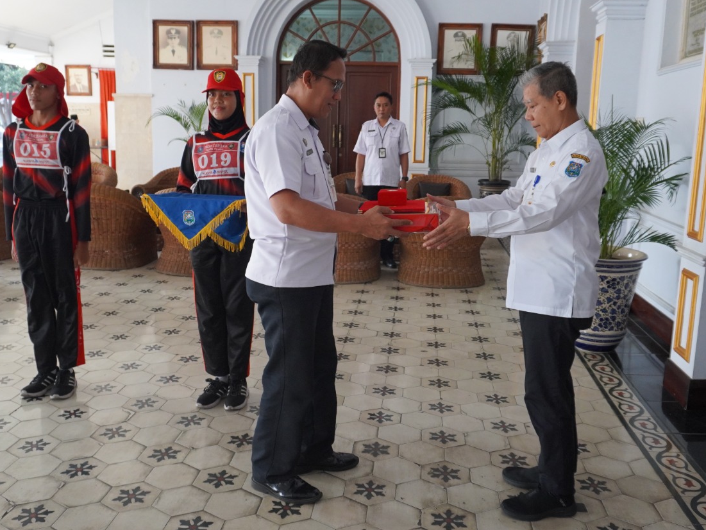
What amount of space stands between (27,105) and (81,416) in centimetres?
142

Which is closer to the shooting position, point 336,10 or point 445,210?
point 445,210

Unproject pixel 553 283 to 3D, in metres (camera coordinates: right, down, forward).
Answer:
(0.64, 0.06, 2.10)

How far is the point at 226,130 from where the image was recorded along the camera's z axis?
9.76 feet

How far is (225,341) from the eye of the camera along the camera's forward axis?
123 inches

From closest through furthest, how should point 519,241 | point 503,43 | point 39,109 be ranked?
point 519,241
point 39,109
point 503,43

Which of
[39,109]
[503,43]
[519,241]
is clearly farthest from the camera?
[503,43]

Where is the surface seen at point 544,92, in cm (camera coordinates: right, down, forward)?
(62, -56, 211)

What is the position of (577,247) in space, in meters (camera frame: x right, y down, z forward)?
(0.72, -0.05, 2.12)

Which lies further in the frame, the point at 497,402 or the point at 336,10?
the point at 336,10

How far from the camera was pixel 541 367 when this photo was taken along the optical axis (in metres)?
2.16

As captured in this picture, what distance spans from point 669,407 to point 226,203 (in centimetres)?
234

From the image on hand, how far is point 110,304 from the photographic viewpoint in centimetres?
488

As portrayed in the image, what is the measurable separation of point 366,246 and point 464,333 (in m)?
1.58

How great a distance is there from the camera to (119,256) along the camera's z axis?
5.95 m

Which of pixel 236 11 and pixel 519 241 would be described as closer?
pixel 519 241

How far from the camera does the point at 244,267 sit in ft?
9.72

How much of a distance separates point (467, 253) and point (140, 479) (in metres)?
3.60

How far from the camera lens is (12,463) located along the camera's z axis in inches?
101

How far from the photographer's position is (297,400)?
2237 millimetres

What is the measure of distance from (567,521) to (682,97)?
10.1 ft

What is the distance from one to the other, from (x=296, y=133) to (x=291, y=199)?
223 mm

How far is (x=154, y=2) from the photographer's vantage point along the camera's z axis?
8.69 meters
